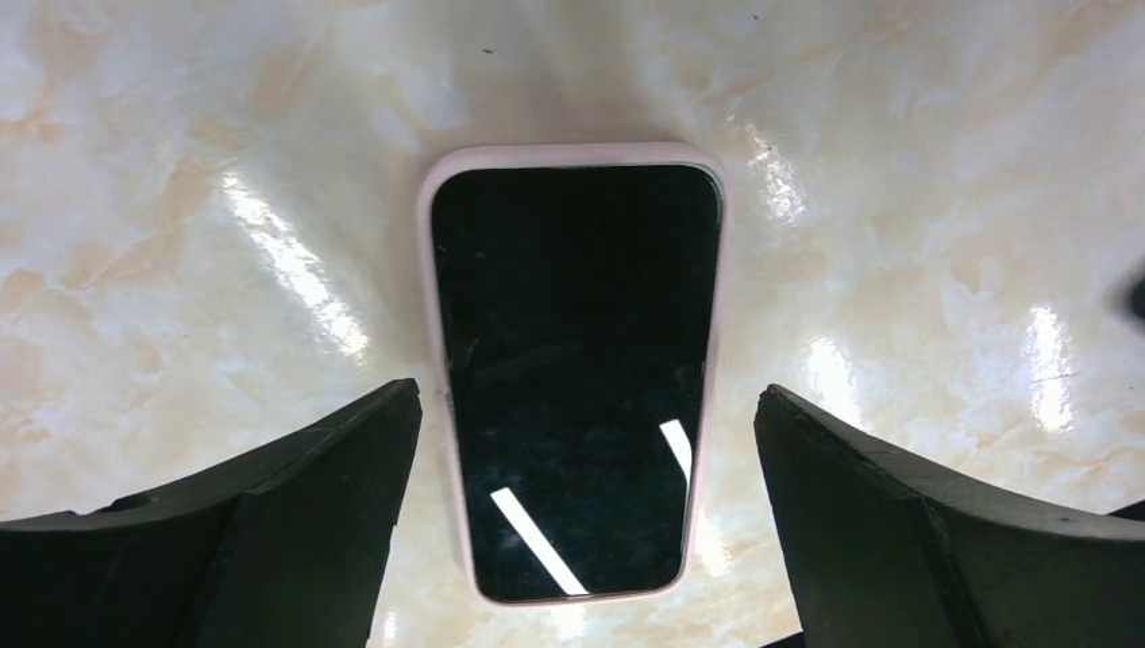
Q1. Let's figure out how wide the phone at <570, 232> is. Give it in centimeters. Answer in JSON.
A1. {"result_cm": 7.4}

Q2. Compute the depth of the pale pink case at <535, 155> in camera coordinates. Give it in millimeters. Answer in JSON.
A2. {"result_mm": 140}

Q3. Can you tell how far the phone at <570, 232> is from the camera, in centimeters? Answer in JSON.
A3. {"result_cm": 14.0}

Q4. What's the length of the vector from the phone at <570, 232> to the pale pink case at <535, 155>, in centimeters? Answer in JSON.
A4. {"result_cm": 2.0}

